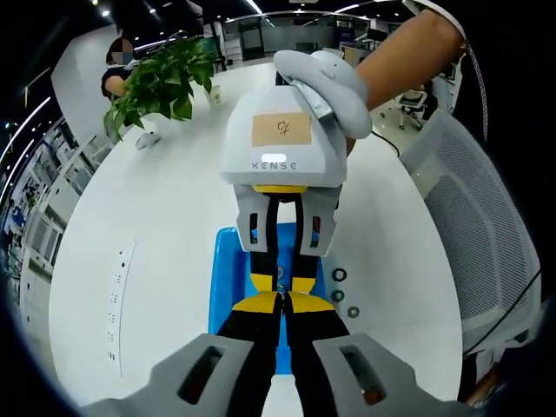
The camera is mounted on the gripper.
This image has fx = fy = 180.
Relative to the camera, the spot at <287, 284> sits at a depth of 21.8 centimetres.
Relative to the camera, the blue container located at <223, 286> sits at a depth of 19.4 centimetres.
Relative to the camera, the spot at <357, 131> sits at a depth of 7.5 centimetres.
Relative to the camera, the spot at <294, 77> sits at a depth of 7.2 centimetres.
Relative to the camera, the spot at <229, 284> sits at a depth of 21.0 centimetres.
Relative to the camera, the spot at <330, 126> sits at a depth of 8.6 centimetres.
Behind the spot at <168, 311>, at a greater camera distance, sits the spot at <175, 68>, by 8.8 centimetres.
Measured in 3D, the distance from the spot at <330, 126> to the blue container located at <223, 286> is 19.6 centimetres.
